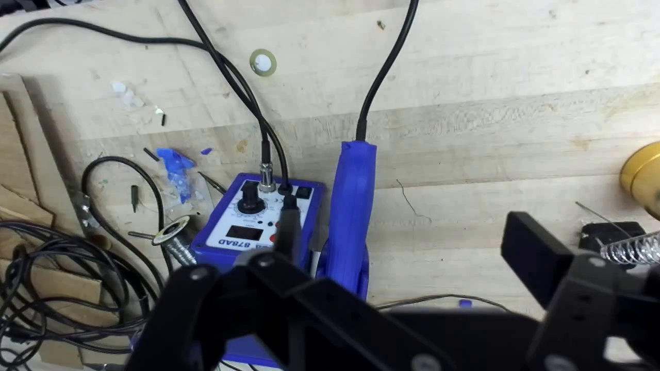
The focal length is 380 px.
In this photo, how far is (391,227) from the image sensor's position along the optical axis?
0.452m

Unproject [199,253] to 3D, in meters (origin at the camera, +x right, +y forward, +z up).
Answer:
(-0.112, 0.319, -0.057)

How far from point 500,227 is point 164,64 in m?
0.403

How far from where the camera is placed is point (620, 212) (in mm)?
404

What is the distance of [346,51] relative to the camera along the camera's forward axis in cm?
35.4

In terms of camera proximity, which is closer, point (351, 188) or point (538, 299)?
point (538, 299)

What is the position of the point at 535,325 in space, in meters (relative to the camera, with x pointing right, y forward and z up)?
(0.049, 0.091, -0.034)

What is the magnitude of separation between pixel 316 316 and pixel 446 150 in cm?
33.7

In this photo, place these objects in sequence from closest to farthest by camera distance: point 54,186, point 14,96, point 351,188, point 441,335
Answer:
point 441,335 → point 351,188 → point 14,96 → point 54,186

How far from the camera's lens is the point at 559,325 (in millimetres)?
81

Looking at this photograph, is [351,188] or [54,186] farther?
[54,186]

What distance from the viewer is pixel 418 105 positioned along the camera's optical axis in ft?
1.219

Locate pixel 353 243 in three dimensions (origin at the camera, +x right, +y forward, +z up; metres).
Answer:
(0.020, 0.341, -0.051)

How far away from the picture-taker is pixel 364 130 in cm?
33.6

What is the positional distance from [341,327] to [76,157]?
0.492 m

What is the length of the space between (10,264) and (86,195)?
0.126m

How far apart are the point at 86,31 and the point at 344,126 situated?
271mm

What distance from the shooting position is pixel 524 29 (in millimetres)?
326

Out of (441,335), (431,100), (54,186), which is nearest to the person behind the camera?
(441,335)

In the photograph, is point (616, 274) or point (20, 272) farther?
point (20, 272)

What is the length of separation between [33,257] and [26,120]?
0.581 feet

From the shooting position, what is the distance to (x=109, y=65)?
15.34 inches

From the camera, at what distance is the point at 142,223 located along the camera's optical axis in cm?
49.7
